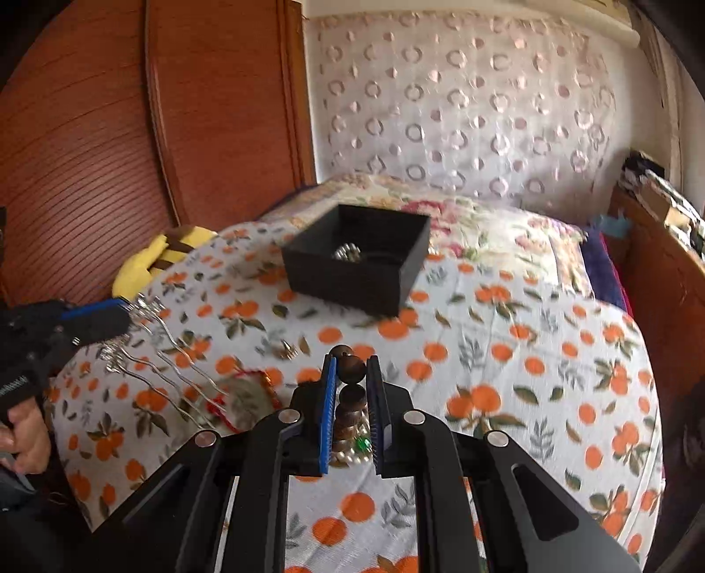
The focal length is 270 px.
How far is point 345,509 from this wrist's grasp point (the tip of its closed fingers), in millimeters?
95

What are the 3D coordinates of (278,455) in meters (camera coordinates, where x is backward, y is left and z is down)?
(-0.062, 0.019, 0.042)

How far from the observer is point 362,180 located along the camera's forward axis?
134.1 cm

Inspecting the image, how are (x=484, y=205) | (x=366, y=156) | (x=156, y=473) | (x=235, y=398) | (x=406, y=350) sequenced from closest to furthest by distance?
(x=156, y=473)
(x=235, y=398)
(x=406, y=350)
(x=484, y=205)
(x=366, y=156)

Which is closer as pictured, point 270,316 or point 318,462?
point 318,462

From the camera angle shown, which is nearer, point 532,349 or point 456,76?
point 532,349

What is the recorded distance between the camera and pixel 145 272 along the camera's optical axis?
471 mm

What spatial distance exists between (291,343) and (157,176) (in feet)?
2.84

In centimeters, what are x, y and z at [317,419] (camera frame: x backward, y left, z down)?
(-8.0, 1.1, 3.9)

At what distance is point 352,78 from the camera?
1.60m

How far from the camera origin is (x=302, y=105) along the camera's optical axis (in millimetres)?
1796

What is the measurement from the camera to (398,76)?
146.9cm

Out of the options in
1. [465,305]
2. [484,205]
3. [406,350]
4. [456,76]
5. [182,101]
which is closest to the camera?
[406,350]

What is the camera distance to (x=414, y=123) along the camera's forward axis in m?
1.67

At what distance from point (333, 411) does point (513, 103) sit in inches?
82.23

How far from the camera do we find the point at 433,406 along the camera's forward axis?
18.3cm

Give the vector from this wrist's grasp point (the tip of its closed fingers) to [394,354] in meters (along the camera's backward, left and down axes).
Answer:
(-0.095, -0.035, 0.012)

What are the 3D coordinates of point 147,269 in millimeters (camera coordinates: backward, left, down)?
(-508, 480, -66)

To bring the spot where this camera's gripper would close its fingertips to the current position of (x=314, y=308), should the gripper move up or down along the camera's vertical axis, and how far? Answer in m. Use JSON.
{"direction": "up", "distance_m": 0.025}

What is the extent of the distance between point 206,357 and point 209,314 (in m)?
0.06

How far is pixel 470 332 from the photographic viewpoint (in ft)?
0.77

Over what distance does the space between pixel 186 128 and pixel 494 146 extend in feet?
6.09

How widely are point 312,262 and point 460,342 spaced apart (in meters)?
0.16

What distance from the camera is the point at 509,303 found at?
258mm

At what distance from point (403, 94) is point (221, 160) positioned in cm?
146.8

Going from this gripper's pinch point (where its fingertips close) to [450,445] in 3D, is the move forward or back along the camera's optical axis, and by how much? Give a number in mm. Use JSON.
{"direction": "back", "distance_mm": 65}

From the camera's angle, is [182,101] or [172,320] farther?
[182,101]
